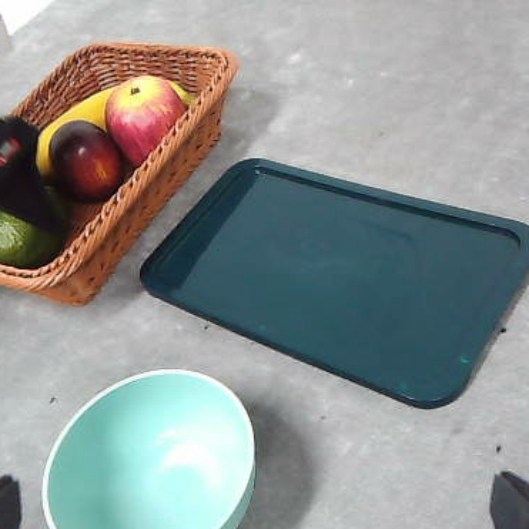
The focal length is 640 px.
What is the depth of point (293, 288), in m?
0.472
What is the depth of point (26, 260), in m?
0.504
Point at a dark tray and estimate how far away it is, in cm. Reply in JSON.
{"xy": [358, 273], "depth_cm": 46.5}
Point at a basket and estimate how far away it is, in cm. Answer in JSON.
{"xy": [150, 163], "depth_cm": 50.6}
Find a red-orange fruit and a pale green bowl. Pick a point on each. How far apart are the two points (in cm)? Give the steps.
Red-orange fruit: pixel (146, 117), depth ≈ 53.6 cm
Pale green bowl: pixel (151, 472), depth ≈ 40.1 cm
Gap in the image plane ≈ 27.0 cm
Depth gap = 53.6 − 40.1 = 13.5 cm
Total distance = √(gap in the image plane² + depth gap²) = √(27.0² + 13.5²) = 30.2 cm
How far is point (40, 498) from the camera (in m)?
0.420
